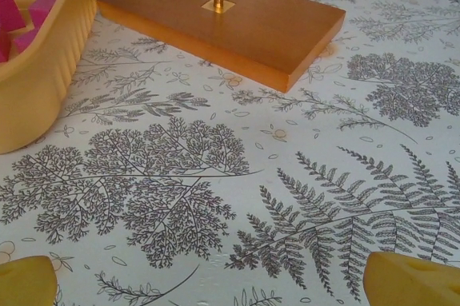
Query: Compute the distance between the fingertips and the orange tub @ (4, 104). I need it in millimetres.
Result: 151 mm.
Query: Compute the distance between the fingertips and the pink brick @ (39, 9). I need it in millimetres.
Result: 269 mm.
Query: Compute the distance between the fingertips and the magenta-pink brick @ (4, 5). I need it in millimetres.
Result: 309 mm.
